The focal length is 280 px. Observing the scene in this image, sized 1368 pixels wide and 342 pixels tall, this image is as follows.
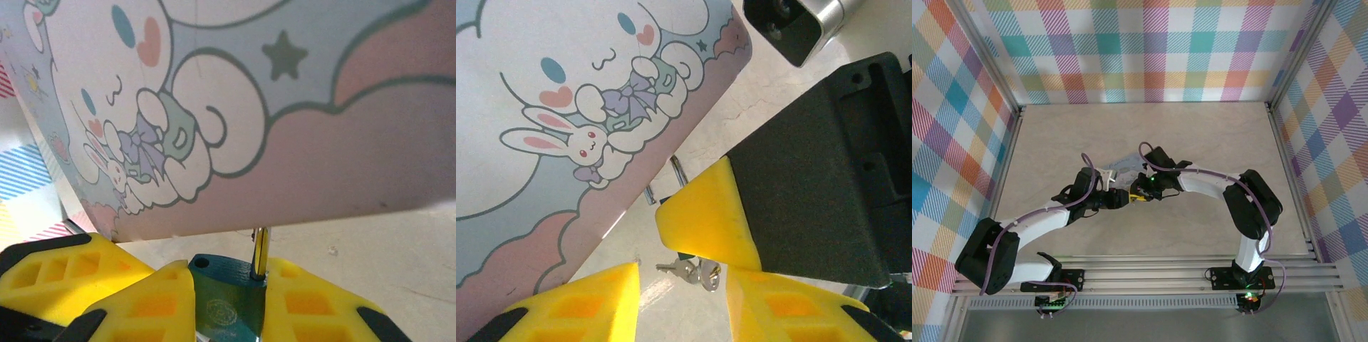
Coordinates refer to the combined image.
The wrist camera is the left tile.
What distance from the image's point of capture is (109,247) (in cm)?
12.0

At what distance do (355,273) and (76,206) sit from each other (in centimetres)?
44.5

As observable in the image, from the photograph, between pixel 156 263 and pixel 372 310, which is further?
pixel 156 263

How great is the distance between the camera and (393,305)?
12.8 centimetres

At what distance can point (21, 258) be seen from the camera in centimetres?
12.0

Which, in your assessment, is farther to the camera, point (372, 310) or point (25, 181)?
point (25, 181)

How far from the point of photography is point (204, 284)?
8.1 cm

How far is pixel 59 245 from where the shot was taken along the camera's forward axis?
0.123 meters

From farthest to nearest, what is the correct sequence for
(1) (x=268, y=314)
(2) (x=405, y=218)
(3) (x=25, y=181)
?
(3) (x=25, y=181)
(2) (x=405, y=218)
(1) (x=268, y=314)

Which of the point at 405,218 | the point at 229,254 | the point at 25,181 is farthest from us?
the point at 25,181

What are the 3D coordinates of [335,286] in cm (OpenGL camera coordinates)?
(2.9, -3.0, -7.3)

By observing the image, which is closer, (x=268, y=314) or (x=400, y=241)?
(x=268, y=314)

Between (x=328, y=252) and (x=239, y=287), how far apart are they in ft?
0.267

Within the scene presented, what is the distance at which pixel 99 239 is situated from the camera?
0.124 metres

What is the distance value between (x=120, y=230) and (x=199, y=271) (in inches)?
2.11

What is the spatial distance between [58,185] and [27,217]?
0.435 feet

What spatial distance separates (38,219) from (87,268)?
0.546m

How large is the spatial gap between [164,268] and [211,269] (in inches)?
0.56

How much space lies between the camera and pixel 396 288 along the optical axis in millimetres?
123

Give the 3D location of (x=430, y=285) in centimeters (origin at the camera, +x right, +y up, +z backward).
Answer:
(8.4, -4.6, -11.3)

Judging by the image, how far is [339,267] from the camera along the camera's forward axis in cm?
14.0

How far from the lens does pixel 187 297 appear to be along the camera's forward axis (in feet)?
0.226

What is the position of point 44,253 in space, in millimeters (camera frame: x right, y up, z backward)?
(-78, -35, -120)
